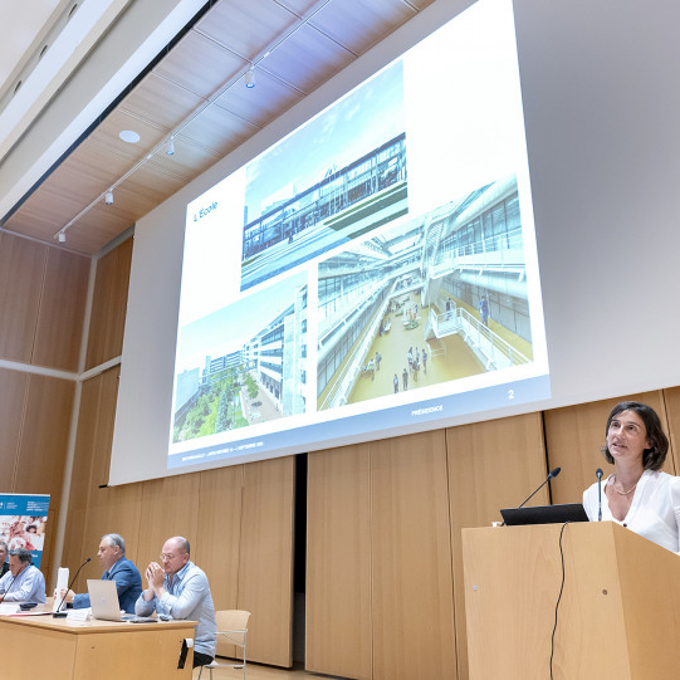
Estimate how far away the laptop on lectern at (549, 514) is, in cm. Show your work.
Opposite edges: (501, 517), (585, 512)
Actual span ≈ 23.4 cm
Span in pixels = √((585 − 501)² + (517 − 512)²) = 84 px
Focal length ≈ 690 px
Depth = focal length × actual span ÷ span in pixels = 690 × 23.4 ÷ 84 = 192.2 cm
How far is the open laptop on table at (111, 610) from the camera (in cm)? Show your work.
Opposite edges: (88, 594), (153, 596)
Actual span ≈ 31.8 cm
Span in pixels = √((153 − 88)² + (596 − 594)²) = 65 px
Depth = focal length × actual span ÷ span in pixels = 690 × 31.8 ÷ 65 = 337.6 cm
